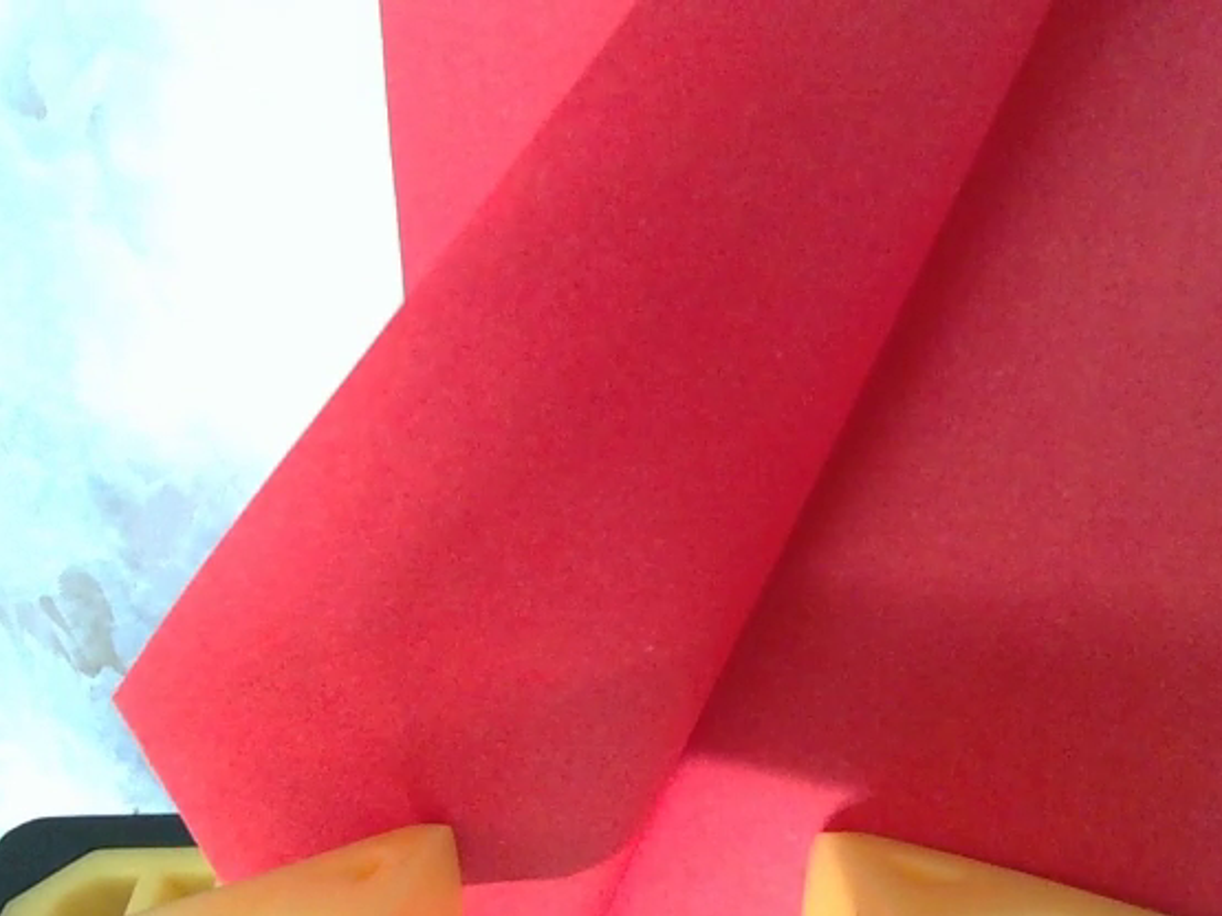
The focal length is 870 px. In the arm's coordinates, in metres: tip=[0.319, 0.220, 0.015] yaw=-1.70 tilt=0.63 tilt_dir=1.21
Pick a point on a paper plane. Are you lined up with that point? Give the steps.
Paper plane: at (815, 441)
Where the gripper would land if lowered straight down: (666, 844)
Error right in the image ≈ 0.013 m
Error up in the image ≈ 0.046 m
Image right, in the arm's axes = (cos(yaw), sin(yaw)) = (cos(-1.70), sin(-1.70)) = (-0.129, -0.992)
Image up, in the arm's axes = (-sin(yaw), cos(yaw)) = (0.992, -0.129)
Move = error right × image right + error up × image up = 0.013 × (-0.129, -0.992) + 0.046 × (0.992, -0.129) = (0.044, -0.019) m
Goal = tip + move = (0.319, 0.220) + (0.044, -0.019) = (0.363, 0.201) m
Distance to move = √(0.044² + (-0.019)²) = 0.048 m
Lined up (within 0.02 m)? 0.048 ≥ 0.02, so no
